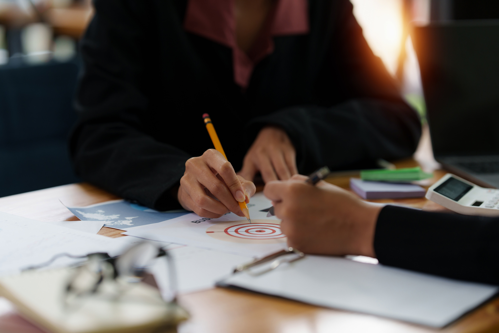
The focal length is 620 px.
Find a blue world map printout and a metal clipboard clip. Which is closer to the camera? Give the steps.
Blue world map printout: pixel (123, 214), depth ≈ 94.5 cm
Metal clipboard clip: pixel (270, 262), depth ≈ 72.3 cm
Depths: 72.3 < 94.5
Closer: metal clipboard clip
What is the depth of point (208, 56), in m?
1.332
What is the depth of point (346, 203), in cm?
75.8
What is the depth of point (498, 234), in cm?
68.7
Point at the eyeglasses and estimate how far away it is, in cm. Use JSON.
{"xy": [120, 281], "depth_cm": 65.2}
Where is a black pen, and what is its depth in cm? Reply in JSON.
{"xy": [310, 181], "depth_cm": 76.7}
